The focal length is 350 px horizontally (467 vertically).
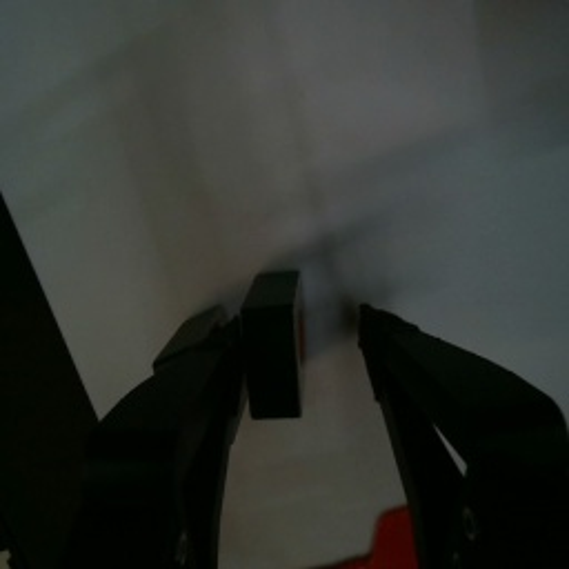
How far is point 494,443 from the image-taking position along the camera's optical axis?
0.07 m

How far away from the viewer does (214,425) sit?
0.11 metres

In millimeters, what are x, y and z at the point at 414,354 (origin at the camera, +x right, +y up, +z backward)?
(36, -15, -99)

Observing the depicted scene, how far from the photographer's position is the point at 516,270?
15.3cm

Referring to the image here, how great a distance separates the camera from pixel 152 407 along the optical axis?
80mm

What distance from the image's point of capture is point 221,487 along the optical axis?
0.349 ft

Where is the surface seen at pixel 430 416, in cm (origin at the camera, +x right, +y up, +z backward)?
(3.7, -2.6, -9.0)

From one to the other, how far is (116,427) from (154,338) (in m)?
0.11

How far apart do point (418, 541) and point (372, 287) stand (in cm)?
8.3

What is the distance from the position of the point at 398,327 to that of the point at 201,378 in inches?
2.63

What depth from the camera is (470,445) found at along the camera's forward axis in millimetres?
73

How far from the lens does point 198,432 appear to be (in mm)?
85

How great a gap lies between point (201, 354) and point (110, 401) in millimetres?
114

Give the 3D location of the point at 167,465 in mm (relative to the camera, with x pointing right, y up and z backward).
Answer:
(-24, -27, -69)

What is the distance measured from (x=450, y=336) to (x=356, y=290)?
4.7 centimetres

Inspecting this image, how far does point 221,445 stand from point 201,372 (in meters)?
0.03

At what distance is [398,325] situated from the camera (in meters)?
0.12

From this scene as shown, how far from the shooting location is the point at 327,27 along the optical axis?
0.465 ft
